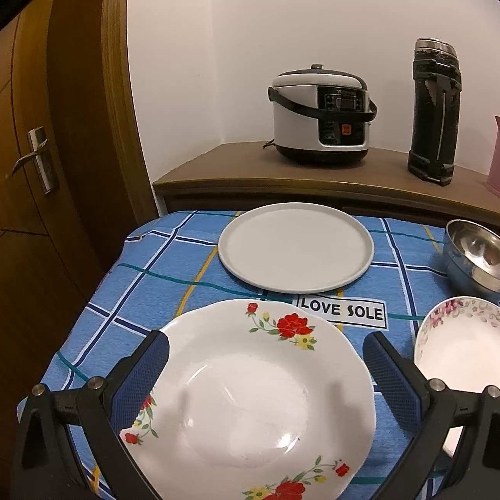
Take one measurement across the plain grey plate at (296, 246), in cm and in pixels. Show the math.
True span ~ 20.1 cm
Opposite edges: (217, 248), (374, 248)
Span in the image = 374 - 217 = 157 px
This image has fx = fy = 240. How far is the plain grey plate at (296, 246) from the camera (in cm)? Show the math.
Distance = focal length * true span / span in the image = 240 * 20.1 / 157 = 30.7 cm
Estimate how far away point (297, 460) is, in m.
0.113
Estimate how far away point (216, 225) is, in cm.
35.8
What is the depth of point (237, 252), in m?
0.301
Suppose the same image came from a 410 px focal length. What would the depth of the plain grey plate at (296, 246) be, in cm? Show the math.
Distance = focal length * true span / span in the image = 410 * 20.1 / 157 = 52.5 cm
